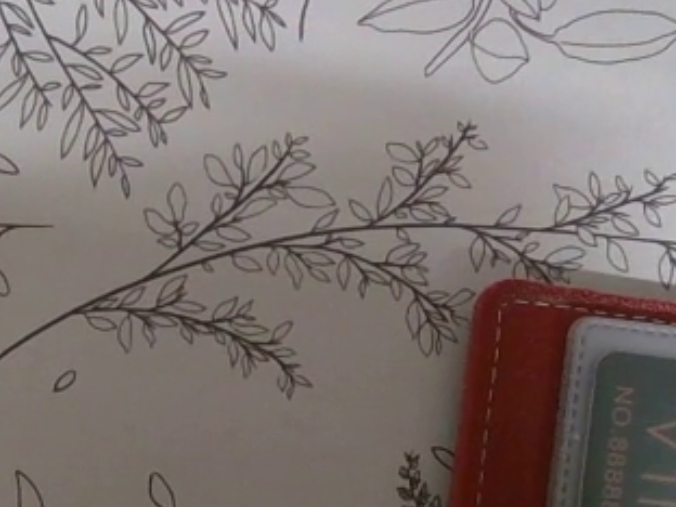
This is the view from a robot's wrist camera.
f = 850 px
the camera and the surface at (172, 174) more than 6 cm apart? yes
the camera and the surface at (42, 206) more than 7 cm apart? yes
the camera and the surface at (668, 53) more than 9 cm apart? yes
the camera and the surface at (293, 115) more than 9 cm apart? yes
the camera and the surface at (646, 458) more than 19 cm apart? no
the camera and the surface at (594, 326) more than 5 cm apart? yes
